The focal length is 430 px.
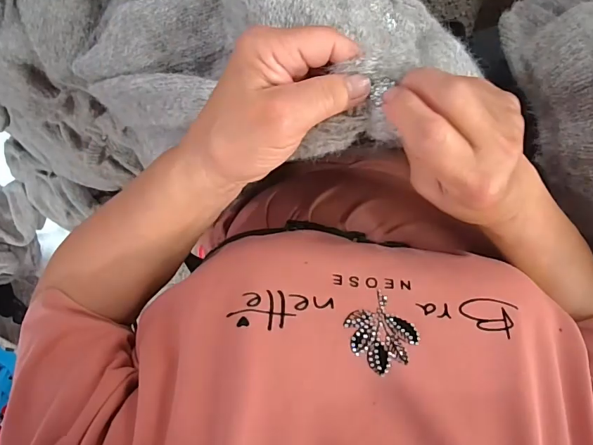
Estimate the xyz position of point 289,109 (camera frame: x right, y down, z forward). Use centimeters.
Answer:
(-0.4, -5.2, 19.4)

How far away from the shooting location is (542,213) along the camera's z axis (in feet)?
0.816

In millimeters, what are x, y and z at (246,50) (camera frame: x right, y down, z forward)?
(-25, -83, 198)

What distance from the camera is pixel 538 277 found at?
0.852ft

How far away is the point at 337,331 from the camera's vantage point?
0.701ft

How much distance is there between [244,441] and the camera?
6.82 inches

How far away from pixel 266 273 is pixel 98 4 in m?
0.348

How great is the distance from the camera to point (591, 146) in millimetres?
279

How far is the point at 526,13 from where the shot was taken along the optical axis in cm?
38.1

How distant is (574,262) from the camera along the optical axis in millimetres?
264

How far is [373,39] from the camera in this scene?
253mm

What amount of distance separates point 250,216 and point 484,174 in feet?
0.667

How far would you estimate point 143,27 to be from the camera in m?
0.340

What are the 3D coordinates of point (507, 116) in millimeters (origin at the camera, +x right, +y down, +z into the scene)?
(105, -51, 192)
